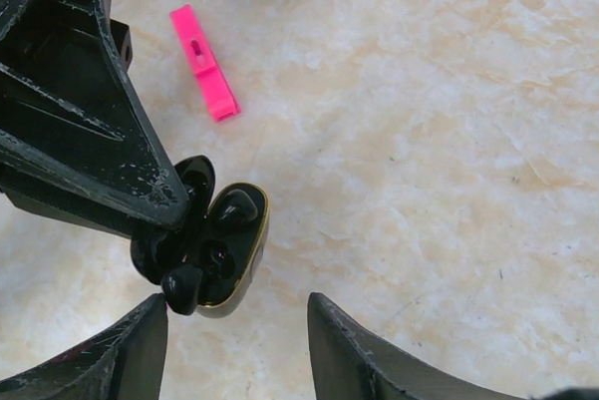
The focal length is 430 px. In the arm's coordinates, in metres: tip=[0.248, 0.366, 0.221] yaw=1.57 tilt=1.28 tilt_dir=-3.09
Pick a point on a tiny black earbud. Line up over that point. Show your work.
Tiny black earbud: at (235, 209)
Where the gripper would land: (243, 310)
Error right in the image ≈ -0.001 m
Error up in the image ≈ 0.035 m
Image right, in the arm's axes = (cos(yaw), sin(yaw)) = (cos(1.57), sin(1.57)) = (0.001, 1.000)
Image up, in the arm's axes = (-sin(yaw), cos(yaw)) = (-1.000, 0.001)
Move = error right × image right + error up × image up = -0.001 × (0.001, 1.000) + 0.035 × (-1.000, 0.001) = (-0.035, -0.001) m
Target = tip + move = (0.248, 0.366) + (-0.035, -0.001) = (0.213, 0.365) m
Distance to move = √((-0.035)² + (-0.001)²) = 0.035 m
Already lined up (within 0.02 m)? 0.035 ≥ 0.02, so no
